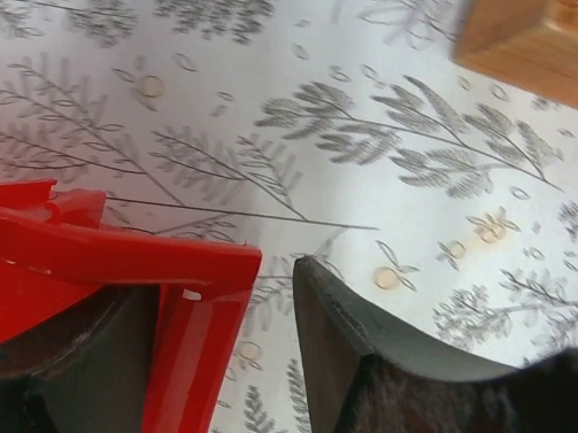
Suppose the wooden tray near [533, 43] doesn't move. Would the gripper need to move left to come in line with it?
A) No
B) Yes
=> A
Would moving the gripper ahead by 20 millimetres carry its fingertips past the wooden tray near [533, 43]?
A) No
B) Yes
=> A
